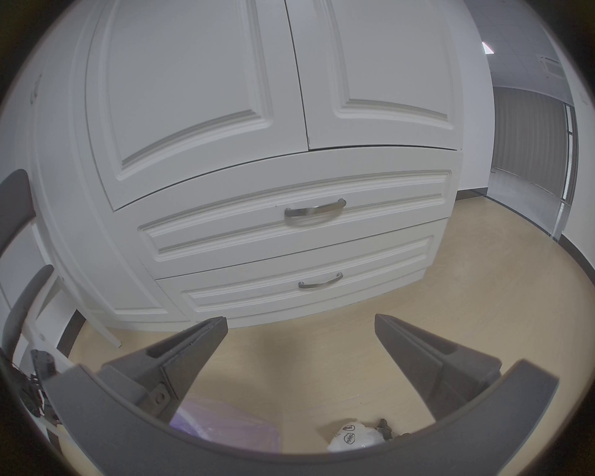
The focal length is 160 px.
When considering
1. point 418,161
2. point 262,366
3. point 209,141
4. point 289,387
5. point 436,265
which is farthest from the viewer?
point 436,265

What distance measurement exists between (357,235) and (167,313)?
566 mm

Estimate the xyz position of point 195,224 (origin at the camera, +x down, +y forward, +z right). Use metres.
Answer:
(-0.025, 0.256, -0.182)

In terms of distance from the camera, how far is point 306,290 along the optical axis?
0.39 m

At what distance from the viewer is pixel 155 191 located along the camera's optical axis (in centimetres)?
21.4

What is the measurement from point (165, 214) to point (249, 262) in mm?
186

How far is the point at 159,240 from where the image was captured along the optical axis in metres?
0.26

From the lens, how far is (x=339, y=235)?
0.32 m

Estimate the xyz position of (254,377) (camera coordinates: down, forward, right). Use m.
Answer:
(0.362, 0.329, -0.113)

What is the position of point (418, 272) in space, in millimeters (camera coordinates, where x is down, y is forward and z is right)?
(116, 469, 416)

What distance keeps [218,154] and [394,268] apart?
1.605ft

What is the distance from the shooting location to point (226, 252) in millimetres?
296

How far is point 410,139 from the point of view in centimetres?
23.5

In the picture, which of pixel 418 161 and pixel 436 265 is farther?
pixel 436 265

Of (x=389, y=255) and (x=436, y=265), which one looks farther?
(x=436, y=265)

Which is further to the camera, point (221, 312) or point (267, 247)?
point (221, 312)

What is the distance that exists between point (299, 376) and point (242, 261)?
321 millimetres

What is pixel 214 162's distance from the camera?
21.6 centimetres

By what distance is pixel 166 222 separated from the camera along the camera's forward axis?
0.24 metres

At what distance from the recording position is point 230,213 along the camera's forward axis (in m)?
0.26

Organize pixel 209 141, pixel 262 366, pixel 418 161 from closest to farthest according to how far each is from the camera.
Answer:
pixel 209 141 → pixel 418 161 → pixel 262 366

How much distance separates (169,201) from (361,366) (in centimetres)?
54.6

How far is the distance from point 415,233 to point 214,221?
0.46 meters
